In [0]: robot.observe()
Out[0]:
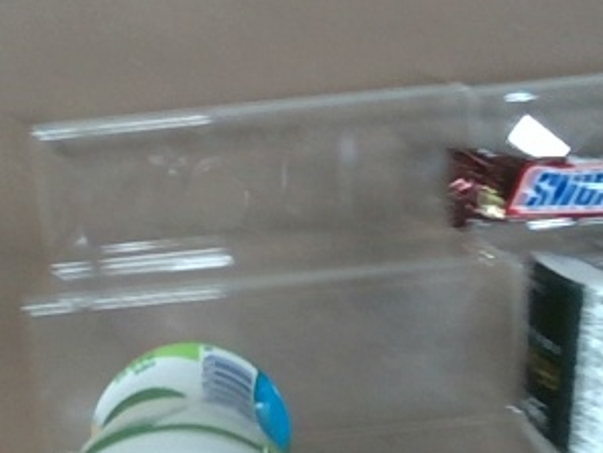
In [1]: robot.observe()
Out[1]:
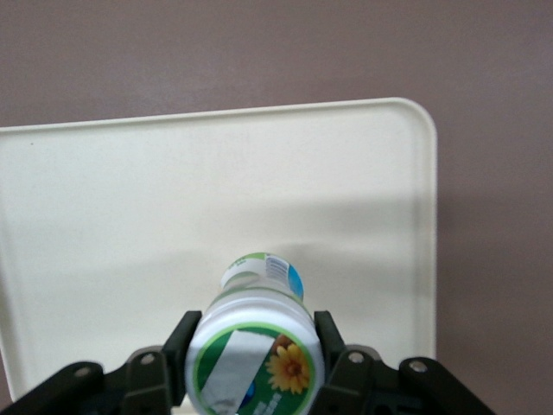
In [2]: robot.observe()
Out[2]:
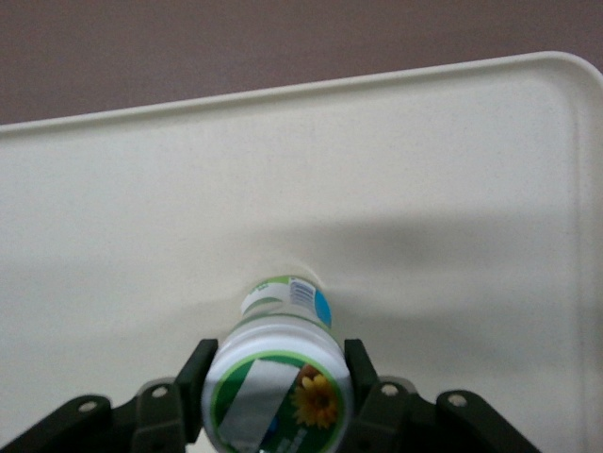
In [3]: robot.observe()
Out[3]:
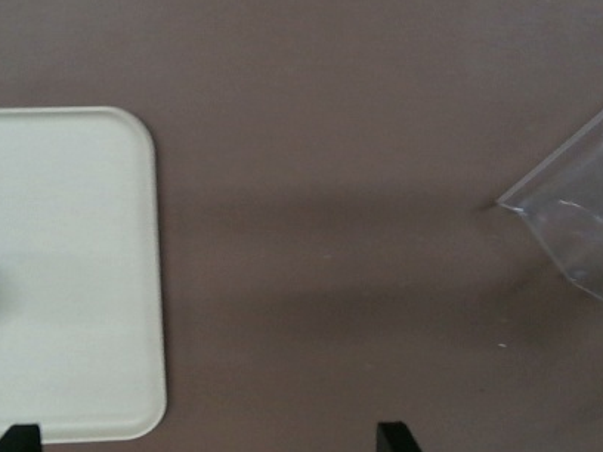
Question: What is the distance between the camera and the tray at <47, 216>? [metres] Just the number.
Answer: 0.414

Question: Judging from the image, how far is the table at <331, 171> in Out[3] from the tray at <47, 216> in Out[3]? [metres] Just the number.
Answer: 0.219

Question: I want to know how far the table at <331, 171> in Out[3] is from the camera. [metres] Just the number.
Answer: 0.446

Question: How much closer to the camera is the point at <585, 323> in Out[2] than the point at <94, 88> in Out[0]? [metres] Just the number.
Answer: 0.226

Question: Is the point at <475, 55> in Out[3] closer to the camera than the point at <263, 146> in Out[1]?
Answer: no

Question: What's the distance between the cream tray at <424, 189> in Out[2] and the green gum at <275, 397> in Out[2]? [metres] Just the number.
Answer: 0.132

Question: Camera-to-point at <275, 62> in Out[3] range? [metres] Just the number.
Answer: 0.420

